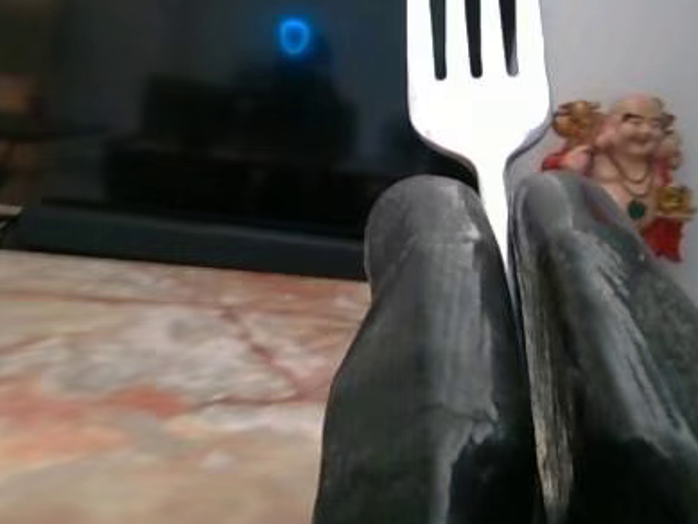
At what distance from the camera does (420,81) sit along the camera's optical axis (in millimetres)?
123

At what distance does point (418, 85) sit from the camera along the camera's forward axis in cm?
12.2

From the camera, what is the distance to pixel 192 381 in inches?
22.23

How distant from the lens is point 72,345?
1.998ft

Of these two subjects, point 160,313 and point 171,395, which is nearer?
point 171,395

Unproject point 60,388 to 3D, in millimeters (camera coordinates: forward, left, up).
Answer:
(532, 208, -90)

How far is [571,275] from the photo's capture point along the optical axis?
0.07m

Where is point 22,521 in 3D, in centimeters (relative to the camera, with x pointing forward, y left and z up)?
(38.6, 16.8, -13.3)

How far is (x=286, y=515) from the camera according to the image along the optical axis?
41.1 cm

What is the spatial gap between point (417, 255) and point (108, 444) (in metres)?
0.44

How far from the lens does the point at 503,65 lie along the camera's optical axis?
12.5 cm

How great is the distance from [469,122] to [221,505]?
0.35 metres

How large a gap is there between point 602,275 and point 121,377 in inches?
20.99

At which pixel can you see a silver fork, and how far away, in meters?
(479,113), 0.115 meters

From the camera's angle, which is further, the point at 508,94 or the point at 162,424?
the point at 162,424

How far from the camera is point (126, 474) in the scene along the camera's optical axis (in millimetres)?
436

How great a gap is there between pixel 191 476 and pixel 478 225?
395mm

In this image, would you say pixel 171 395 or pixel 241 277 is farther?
pixel 241 277
